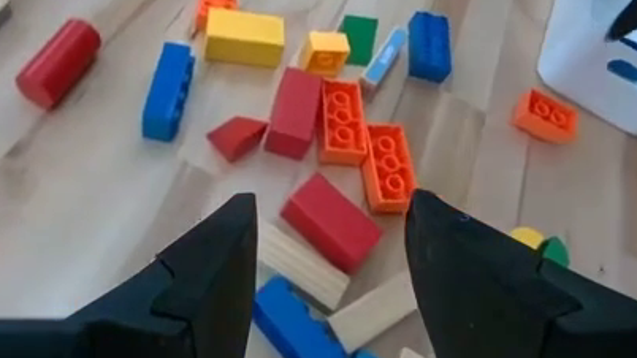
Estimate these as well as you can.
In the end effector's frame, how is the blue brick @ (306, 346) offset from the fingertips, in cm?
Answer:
0.3 centimeters right, 15.9 centimeters down, 13.5 centimeters forward
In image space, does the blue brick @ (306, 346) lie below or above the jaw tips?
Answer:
below
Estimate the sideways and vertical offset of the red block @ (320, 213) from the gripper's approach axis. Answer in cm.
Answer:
1.4 centimeters right, 11.0 centimeters down
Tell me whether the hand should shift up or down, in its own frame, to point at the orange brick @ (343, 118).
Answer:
down
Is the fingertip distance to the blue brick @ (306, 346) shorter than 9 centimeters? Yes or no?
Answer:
no
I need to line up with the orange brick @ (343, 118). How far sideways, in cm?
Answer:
3.6 centimeters right
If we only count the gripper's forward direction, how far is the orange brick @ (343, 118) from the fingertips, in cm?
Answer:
27.9 centimeters
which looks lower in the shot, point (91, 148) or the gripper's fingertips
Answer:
the gripper's fingertips
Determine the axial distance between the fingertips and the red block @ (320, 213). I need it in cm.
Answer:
20.2 centimeters
